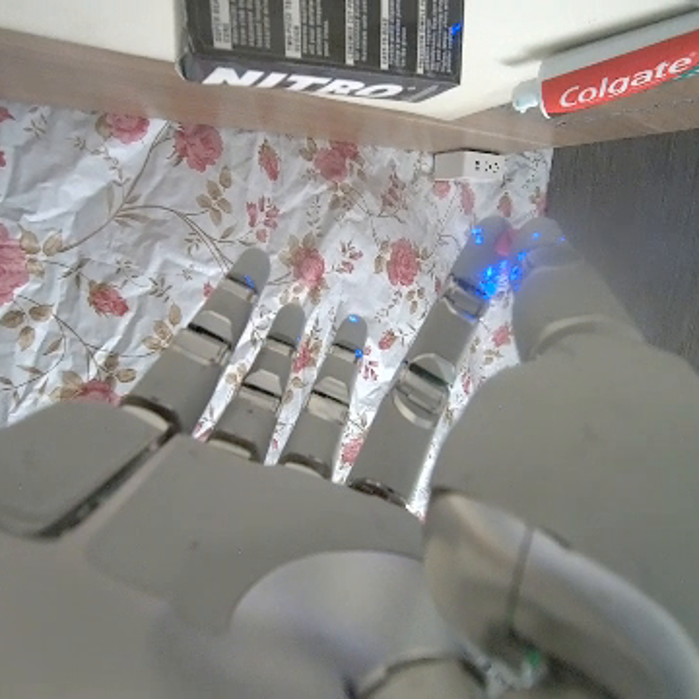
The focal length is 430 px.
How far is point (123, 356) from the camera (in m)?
0.534
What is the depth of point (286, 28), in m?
0.178
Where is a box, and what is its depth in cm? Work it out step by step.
Location: (371, 49)
Edge pixels: (179, 51), (459, 51)
Size in pixels = 459 - 179 = 280 px
Real size ~ 12.9 cm
Depth = focal length * real size / size in pixels = 430 * 12.9 / 280 = 19.8 cm
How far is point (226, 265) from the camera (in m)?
0.583
